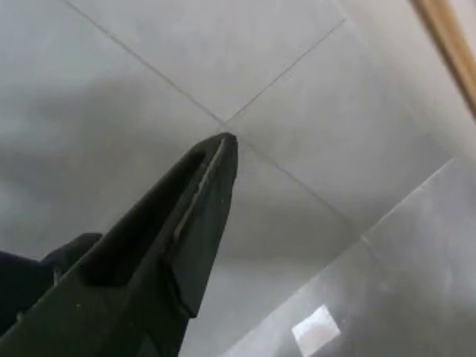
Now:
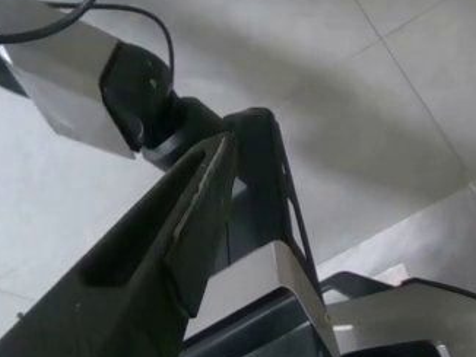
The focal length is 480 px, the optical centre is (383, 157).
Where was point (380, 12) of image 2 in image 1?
[216, 98]
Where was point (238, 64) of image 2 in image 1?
[66, 182]
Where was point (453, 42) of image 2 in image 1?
[304, 112]
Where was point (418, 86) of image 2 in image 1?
[279, 160]
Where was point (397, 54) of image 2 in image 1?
[248, 135]
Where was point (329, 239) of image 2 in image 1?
[226, 326]
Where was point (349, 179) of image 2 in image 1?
[231, 264]
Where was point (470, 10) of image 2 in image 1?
[313, 79]
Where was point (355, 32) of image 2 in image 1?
[195, 123]
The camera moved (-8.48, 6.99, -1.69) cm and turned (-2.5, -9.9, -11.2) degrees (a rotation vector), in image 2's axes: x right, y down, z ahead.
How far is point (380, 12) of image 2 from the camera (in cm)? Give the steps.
In image 1: (216, 98)
Lens distortion: small
Corrected for the turn = (216, 98) rotated by (2.5, 9.9, 11.2) degrees = (319, 57)
Shift in x = 319 - 380 = -61 px
Pixels from centre = 319 - 383 = -64 px
Depth = (focal length * move right - pixels from centre * move ahead) / shift = (480 * (-8.48) - (-64) * (-1.69)) / (-61) = (-4070.4 - 108.16) / (-61) = -4178.56 / (-61) = 68.5 cm
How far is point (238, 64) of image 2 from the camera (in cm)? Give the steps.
In image 1: (66, 182)
Lens distortion: small
Corrected for the turn = (66, 182) rotated by (2.5, 9.9, 11.2) degrees = (176, 111)
Shift in x = 176 - 238 = -62 px
Pixels from centre = 176 - 383 = -207 px
Depth = (focal length * move right - pixels from centre * move ahead) / shift = (480 * (-8.48) - (-207) * (-1.69)) / (-62) = (-4070.4 - 349.83) / (-62) = -4420.23 / (-62) = 71.3 cm
